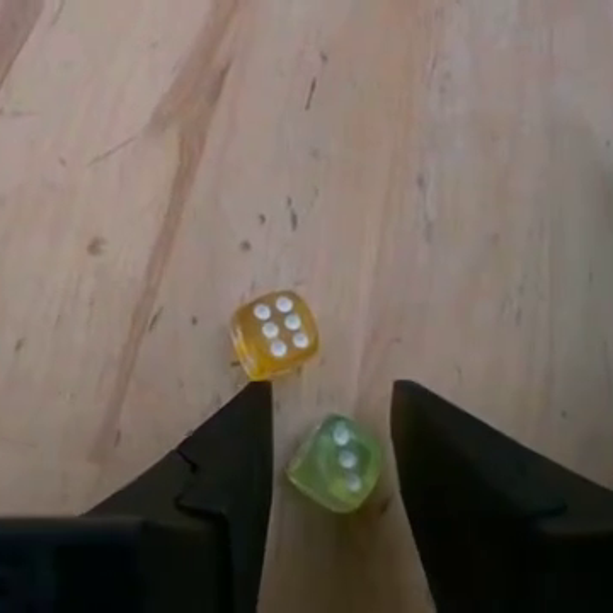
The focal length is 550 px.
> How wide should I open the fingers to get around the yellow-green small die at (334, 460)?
Around 1.5 centimetres.
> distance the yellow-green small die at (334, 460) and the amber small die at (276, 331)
Around 2.6 centimetres.
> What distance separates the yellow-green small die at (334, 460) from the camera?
Around 9.9 centimetres.
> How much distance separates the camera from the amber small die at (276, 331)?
Around 10.4 centimetres.
